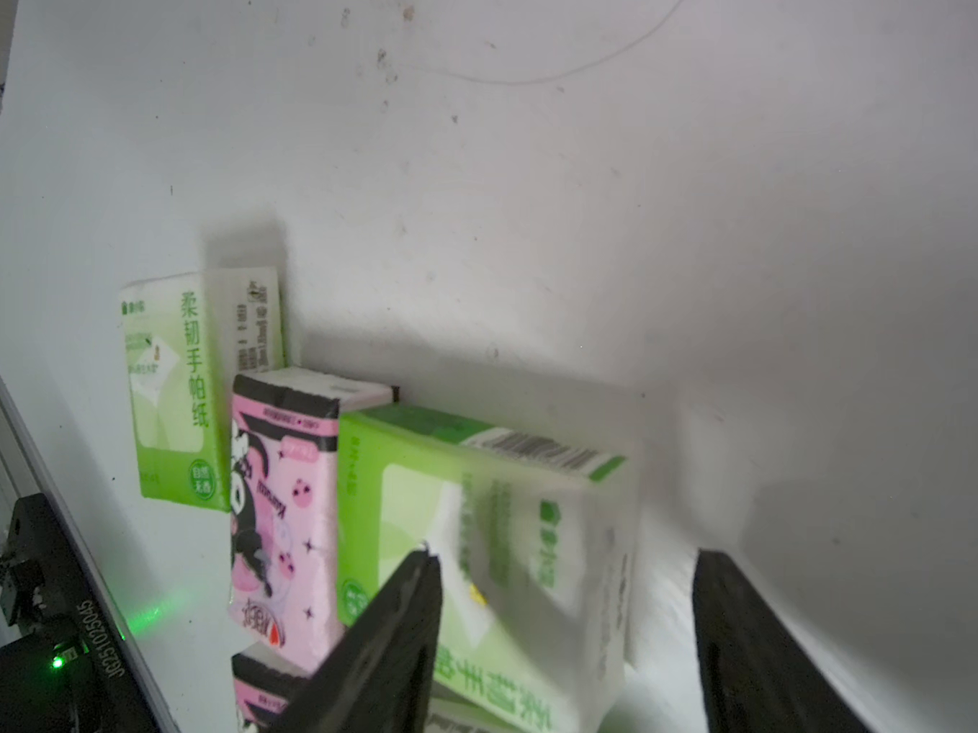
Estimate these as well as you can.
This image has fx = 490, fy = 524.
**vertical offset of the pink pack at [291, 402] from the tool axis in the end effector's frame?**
The TCP, moving up or down in the tool frame to center on the pink pack at [291, 402], needs to go 0.7 cm up.

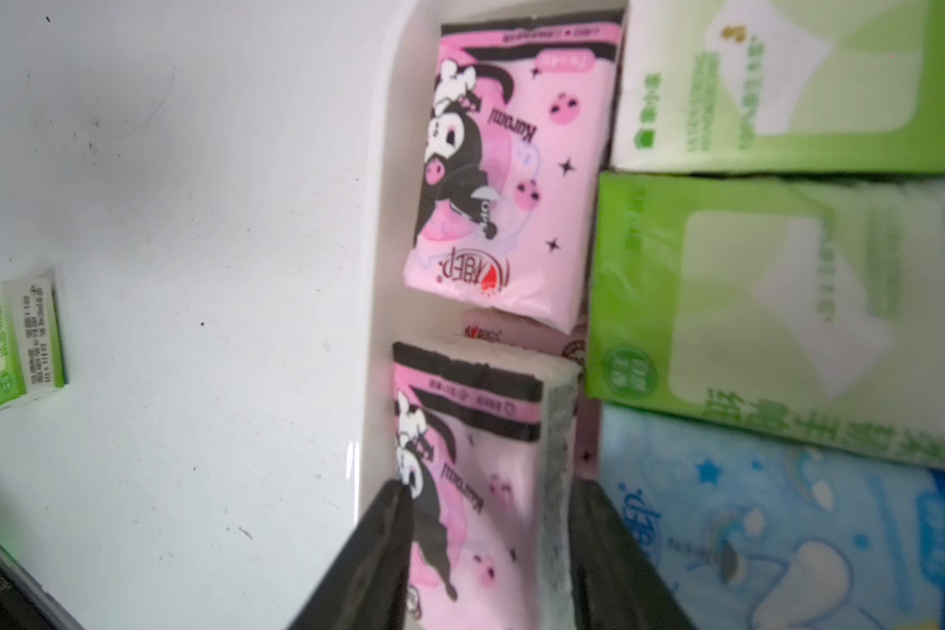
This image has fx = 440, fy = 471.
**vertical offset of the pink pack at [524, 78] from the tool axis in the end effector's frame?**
The TCP, moving up or down in the tool frame to center on the pink pack at [524, 78], needs to go 7.6 cm up.

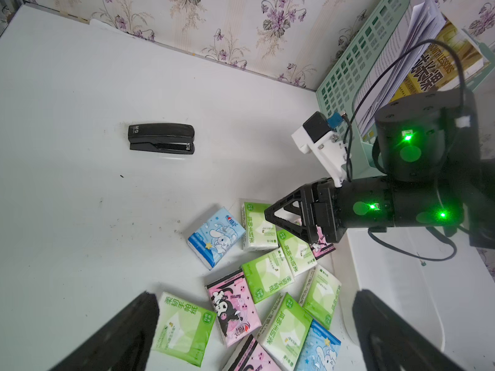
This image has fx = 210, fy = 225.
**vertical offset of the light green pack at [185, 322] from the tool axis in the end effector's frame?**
The TCP, moving up or down in the tool frame to center on the light green pack at [185, 322], needs to go 16.5 cm down.

